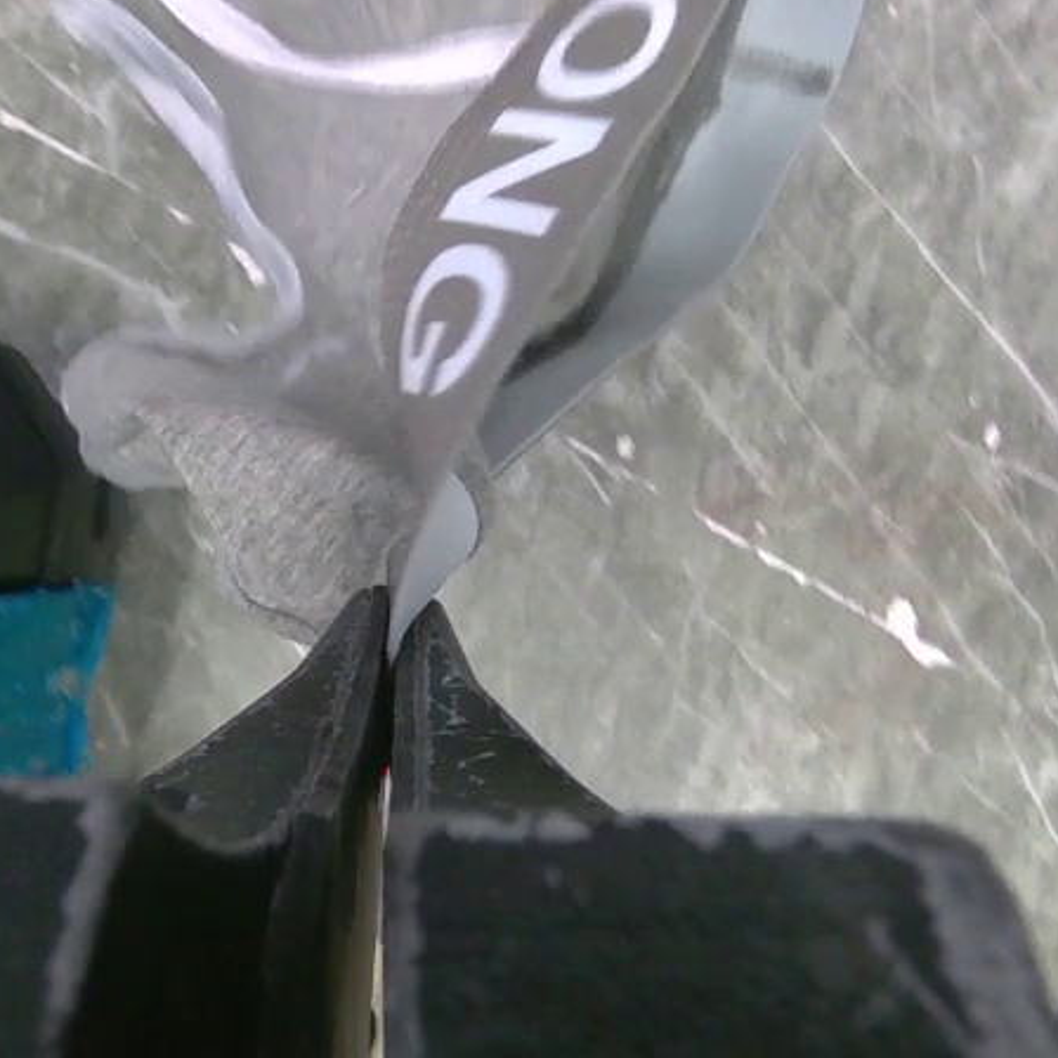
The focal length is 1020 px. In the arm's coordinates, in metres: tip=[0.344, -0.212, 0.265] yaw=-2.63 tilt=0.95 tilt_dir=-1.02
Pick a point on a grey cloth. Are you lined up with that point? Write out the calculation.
Grey cloth: pixel (310, 41)
Going straight down, the gripper lands at: (462, 582)
Offset right in the picture ≈ -0.063 m
Offset up in the picture ≈ 0.215 m
Picture right, in the arm's axes = (cos(yaw), sin(yaw)) = (cos(-2.63), sin(-2.63)) = (-0.872, -0.490)
Picture up, in the arm's axes = (-sin(yaw), cos(yaw)) = (0.490, -0.872)
Move = offset right * picture right + offset up * picture up = -0.063 * (-0.872, -0.490) + 0.215 * (0.490, -0.872) = (0.160, -0.157) m
Goal = tip + move = (0.344, -0.212) + (0.160, -0.157) = (0.504, -0.369) m
Distance to move = sqrt(0.160^2 + (-0.157)^2) = 0.224 m
Lined up (within 0.02 m)? 0.224 >= 0.02, so no
